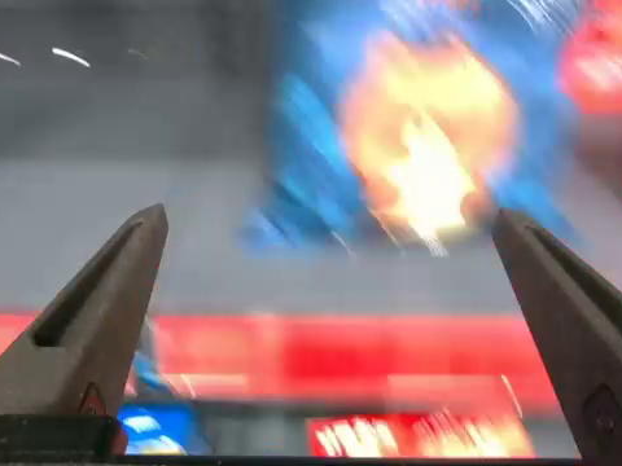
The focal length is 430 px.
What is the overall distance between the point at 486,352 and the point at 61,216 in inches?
11.10

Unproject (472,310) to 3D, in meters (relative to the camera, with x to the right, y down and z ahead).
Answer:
(0.087, 0.042, 0.231)

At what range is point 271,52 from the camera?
0.433 metres

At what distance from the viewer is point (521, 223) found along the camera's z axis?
11.4 cm

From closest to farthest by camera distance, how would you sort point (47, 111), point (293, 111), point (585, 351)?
point (585, 351) < point (293, 111) < point (47, 111)

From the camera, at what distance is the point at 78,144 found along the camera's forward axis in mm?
343

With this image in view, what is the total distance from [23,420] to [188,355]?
0.187m

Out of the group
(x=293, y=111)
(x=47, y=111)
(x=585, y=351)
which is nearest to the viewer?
(x=585, y=351)

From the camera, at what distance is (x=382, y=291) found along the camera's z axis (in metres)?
0.238

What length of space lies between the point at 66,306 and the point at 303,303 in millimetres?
158

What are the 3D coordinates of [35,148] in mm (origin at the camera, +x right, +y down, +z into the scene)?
(-225, -69, 340)

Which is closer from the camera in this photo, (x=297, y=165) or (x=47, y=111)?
(x=297, y=165)

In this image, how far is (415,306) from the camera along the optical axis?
0.232 metres

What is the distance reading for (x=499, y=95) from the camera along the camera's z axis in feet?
0.749

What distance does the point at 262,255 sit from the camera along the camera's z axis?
0.843 feet

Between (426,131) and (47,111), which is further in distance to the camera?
(47,111)

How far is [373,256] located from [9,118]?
34.9 cm

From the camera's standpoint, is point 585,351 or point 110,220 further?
point 110,220

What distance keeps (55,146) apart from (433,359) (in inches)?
12.94

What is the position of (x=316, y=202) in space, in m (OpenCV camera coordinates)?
(0.003, -0.018, 0.251)

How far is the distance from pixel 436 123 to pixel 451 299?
0.098 m

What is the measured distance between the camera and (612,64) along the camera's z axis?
0.384 metres

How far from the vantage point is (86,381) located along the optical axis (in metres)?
0.074
